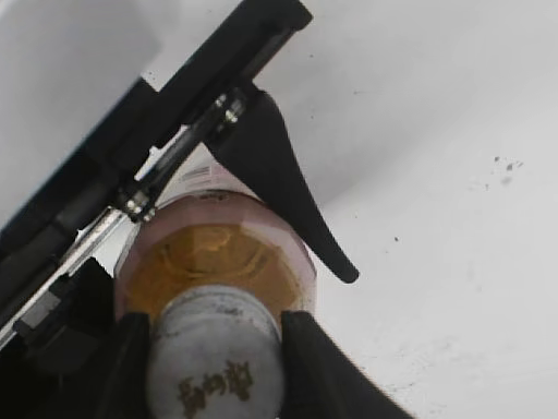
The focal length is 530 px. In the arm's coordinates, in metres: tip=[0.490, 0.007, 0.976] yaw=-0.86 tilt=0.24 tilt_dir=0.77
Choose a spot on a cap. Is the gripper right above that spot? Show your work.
Cap: pixel (217, 380)
Where the gripper would land: (217, 354)
Offset right in the image ≈ 0.001 m
Offset up in the image ≈ 0.002 m
Image right, in the arm's axes = (cos(yaw), sin(yaw)) = (cos(-0.86), sin(-0.86)) = (0.652, -0.758)
Image up, in the arm's axes = (-sin(yaw), cos(yaw)) = (0.758, 0.652)
Move = offset right × image right + offset up × image up = 0.001 × (0.652, -0.758) + 0.002 × (0.758, 0.652) = (0.002, 0.001) m
Goal = tip + move = (0.490, 0.007) + (0.002, 0.001) = (0.492, 0.008) m
Distance to move = √(0.002² + 0.001²) = 0.002 m
Lined up (within 0.02 m)? 0.002 < 0.02, so yes
